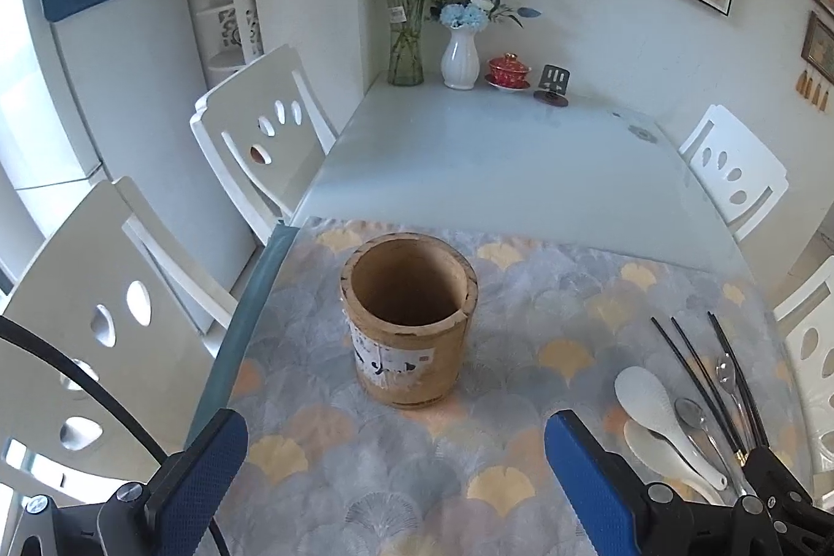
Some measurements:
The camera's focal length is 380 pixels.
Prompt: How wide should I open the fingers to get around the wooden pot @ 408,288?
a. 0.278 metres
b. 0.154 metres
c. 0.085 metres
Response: c.

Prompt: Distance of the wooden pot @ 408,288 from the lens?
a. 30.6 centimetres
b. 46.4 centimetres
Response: a.

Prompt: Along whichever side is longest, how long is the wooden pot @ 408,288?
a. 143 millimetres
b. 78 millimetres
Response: a.

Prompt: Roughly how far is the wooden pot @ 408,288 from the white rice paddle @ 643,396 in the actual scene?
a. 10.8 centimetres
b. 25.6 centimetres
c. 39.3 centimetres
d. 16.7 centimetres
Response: b.

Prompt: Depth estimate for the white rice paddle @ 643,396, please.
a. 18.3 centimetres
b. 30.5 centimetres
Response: b.

